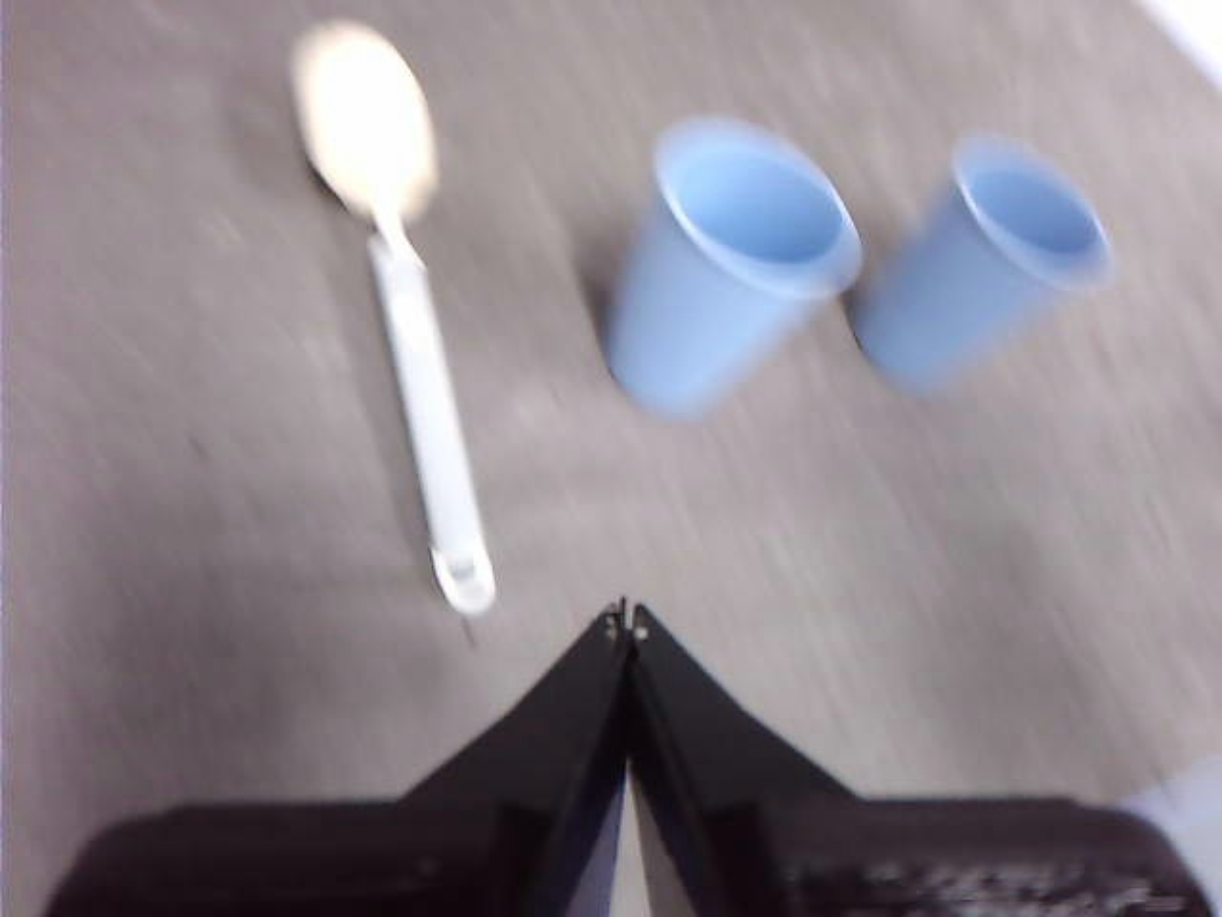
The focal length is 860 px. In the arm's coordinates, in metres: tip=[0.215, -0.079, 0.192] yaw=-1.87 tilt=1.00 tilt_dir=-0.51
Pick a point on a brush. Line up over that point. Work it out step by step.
Brush: at (411, 316)
Where the gripper would land: (443, 864)
Offset right in the image: about -0.041 m
Offset up in the image: about 0.205 m
Image right, in the arm's axes = (cos(yaw), sin(yaw)) = (cos(-1.87), sin(-1.87)) = (-0.295, -0.956)
Image up, in the arm's axes = (-sin(yaw), cos(yaw)) = (0.956, -0.295)
Move = offset right * image right + offset up * image up = -0.041 * (-0.295, -0.956) + 0.205 * (0.956, -0.295) = (0.208, -0.021) m
Goal = tip + move = (0.215, -0.079) + (0.208, -0.021) = (0.423, -0.100) m
Length of the move = sqrt(0.208^2 + (-0.021)^2) = 0.209 m
Already lined up (within 0.02 m)? 0.209 >= 0.02, so no
